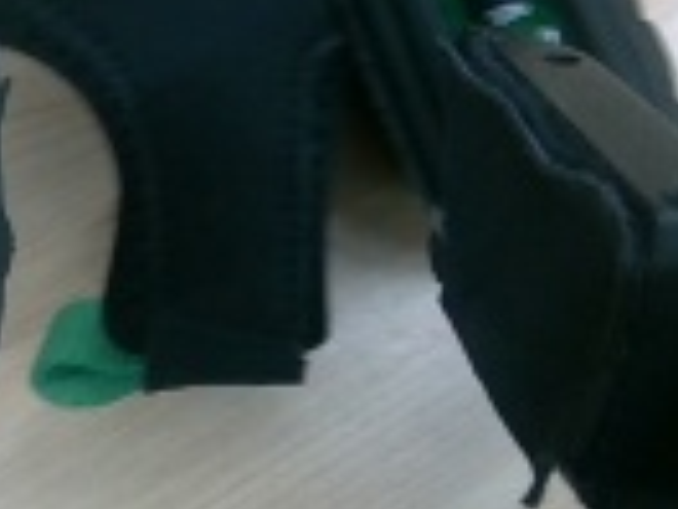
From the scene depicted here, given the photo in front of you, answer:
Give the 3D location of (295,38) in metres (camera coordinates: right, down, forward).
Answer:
(-0.006, -0.030, 0.152)

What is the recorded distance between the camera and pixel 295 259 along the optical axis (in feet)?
0.520

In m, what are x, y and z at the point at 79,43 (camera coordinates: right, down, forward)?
(-0.036, -0.029, 0.148)

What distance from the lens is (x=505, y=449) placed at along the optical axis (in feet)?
0.670

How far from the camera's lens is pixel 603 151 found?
3.51 inches

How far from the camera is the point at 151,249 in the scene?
0.156 m

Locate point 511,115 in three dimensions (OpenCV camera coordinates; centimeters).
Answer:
(1.4, -1.2, 9.8)

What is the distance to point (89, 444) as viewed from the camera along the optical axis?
18.7cm

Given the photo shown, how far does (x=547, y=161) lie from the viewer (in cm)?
9.3

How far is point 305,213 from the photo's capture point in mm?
157

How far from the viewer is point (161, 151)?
0.500 feet

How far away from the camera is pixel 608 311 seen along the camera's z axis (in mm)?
86
